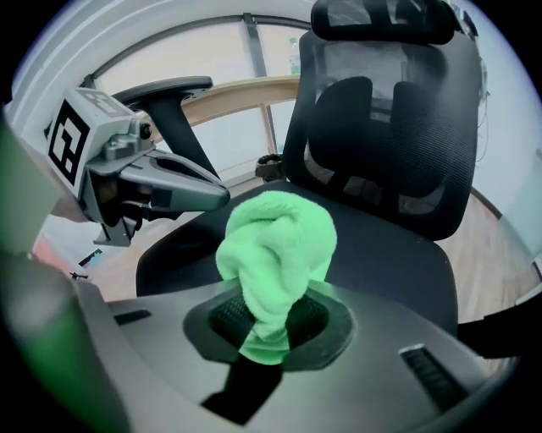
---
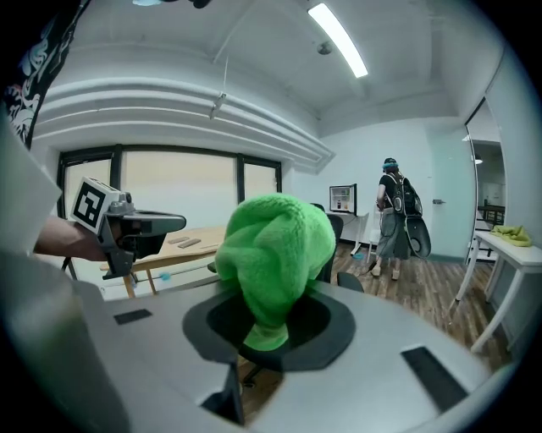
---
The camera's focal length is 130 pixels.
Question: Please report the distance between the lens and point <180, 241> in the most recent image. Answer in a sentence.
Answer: The scene depth at point <180, 241> in the most recent image is 86.7 centimetres.

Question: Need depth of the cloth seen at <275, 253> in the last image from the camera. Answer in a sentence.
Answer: In camera coordinates, the cloth seen at <275, 253> in the last image has a depth of 7.9 centimetres.

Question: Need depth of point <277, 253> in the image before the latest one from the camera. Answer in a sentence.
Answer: Point <277, 253> in the image before the latest one appears at a camera distance of 7.7 centimetres.

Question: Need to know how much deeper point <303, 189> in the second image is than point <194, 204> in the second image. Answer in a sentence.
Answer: The difference in camera distance, point <303, 189> in the second image minus point <194, 204> in the second image, is 118.3 centimetres.

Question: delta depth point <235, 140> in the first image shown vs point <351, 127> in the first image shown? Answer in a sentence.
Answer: Depth-wise, point <235, 140> in the first image shown exceeds point <351, 127> in the first image shown by 113.0 centimetres.

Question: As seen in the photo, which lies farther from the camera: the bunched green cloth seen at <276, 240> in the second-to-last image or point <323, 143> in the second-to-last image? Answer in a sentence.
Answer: Of the bunched green cloth seen at <276, 240> in the second-to-last image and point <323, 143> in the second-to-last image, the more remote from the camera is point <323, 143> in the second-to-last image.

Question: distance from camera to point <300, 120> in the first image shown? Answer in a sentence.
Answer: The camera is separated from point <300, 120> in the first image shown by 29.9 centimetres.

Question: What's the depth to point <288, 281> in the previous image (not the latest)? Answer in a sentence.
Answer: Point <288, 281> in the previous image (not the latest) sits 7.2 centimetres from the camera.

